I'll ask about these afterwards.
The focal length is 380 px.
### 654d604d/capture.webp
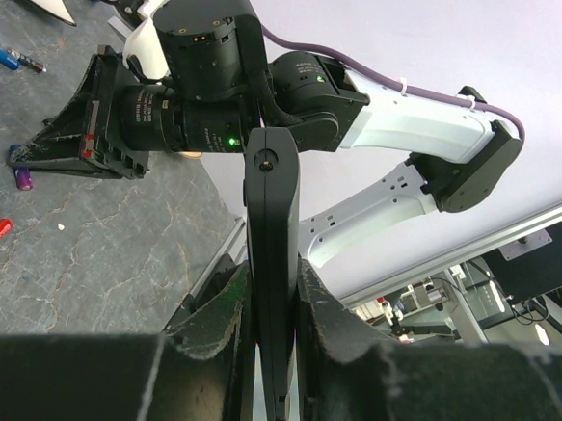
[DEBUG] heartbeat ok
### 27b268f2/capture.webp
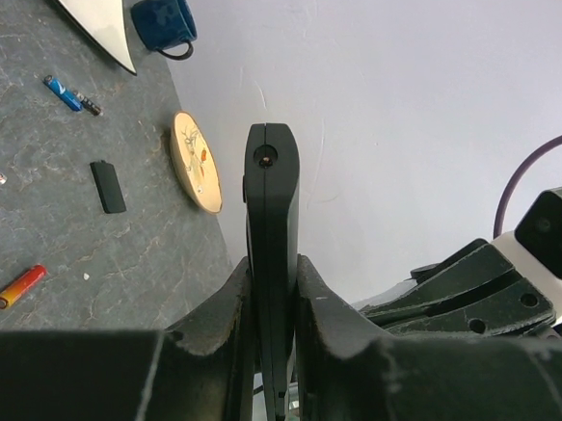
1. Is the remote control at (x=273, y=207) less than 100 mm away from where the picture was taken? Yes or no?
yes
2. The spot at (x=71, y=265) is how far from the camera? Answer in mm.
roughly 325 mm
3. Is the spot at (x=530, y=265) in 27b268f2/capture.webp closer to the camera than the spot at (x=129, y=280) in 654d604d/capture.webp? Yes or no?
yes
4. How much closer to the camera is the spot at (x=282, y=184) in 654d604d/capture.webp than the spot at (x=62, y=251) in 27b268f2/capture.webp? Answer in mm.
231 mm
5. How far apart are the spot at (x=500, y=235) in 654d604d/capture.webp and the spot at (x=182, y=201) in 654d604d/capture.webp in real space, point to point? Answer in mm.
roughly 672 mm
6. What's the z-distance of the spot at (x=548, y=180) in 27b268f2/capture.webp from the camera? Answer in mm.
roughly 773 mm
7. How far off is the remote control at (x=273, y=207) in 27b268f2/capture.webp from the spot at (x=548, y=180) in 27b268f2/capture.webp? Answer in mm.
roughly 883 mm
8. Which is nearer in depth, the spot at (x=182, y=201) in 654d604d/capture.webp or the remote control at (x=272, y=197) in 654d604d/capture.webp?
the remote control at (x=272, y=197) in 654d604d/capture.webp
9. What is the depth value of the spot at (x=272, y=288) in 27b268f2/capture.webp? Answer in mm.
roughly 103 mm
